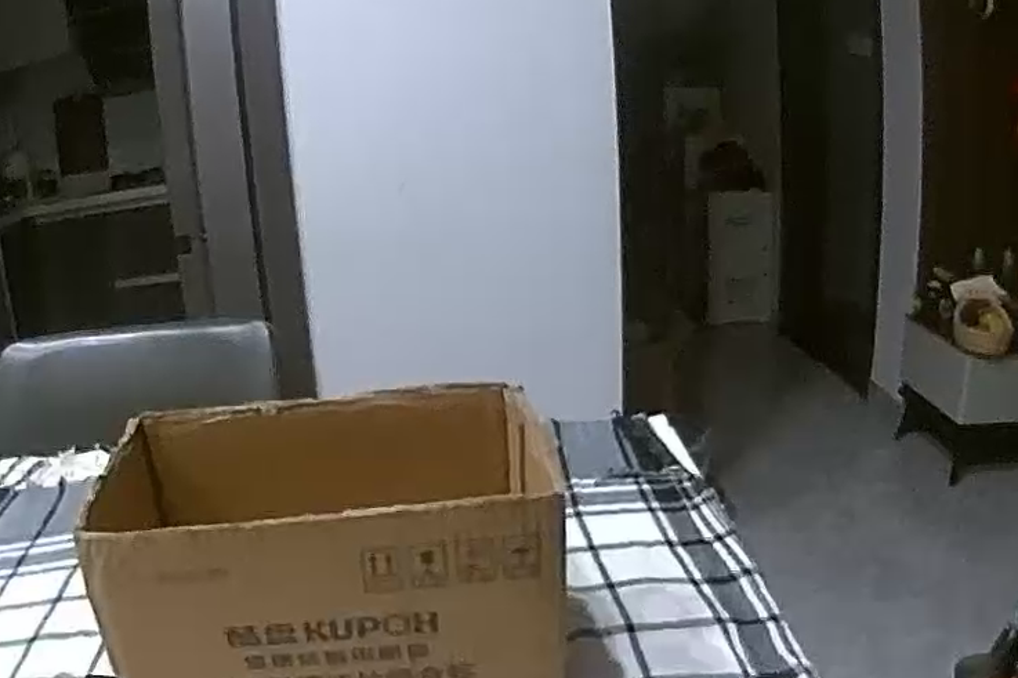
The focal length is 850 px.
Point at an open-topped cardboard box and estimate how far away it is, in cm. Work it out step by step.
Location: (334, 601)
Opposite edges: (87, 597), (564, 553)
Apparent size = sqrt((564 - 87)^2 + (597 - 553)^2) = 479 px
Real size ≈ 23.1 cm
Depth = focal length * real size / apparent size = 850 * 23.1 / 479 = 41.0 cm
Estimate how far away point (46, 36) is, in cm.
327.7
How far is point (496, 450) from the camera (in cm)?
53.0
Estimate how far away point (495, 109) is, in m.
1.445
